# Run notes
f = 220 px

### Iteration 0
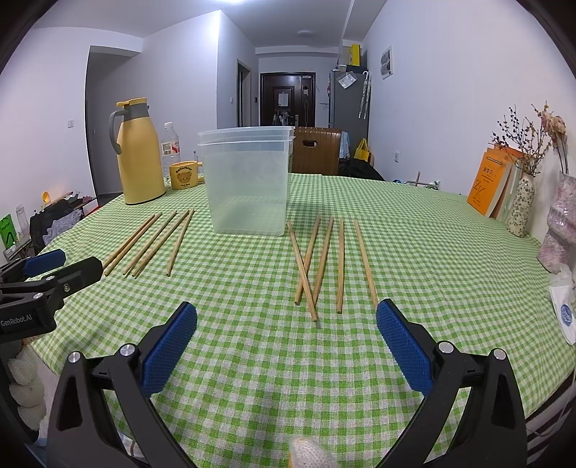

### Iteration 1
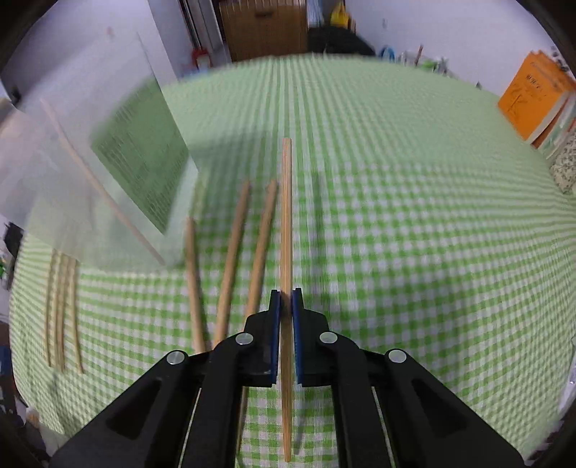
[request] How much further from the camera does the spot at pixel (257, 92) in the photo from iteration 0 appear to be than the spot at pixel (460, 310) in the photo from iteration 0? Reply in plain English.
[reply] Around 374 centimeters deeper.
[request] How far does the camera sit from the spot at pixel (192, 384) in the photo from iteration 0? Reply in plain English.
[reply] Approximately 15 centimeters.
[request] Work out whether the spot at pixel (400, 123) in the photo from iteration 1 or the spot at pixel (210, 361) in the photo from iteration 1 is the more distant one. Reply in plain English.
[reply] the spot at pixel (400, 123) in the photo from iteration 1
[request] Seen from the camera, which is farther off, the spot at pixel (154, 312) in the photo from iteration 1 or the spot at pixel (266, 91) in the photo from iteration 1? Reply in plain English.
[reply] The spot at pixel (266, 91) in the photo from iteration 1 is the more distant one.
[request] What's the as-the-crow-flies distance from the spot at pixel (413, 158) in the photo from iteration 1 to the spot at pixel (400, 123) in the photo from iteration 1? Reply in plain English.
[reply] About 7 centimeters, straight-line.
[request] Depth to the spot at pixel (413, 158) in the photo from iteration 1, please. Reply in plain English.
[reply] 20 centimeters, roughly.
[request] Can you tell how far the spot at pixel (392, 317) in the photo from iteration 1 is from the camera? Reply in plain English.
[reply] It's roughly 14 centimeters from the lens.
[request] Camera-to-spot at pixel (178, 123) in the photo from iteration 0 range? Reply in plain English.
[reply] About 246 centimeters from the camera.
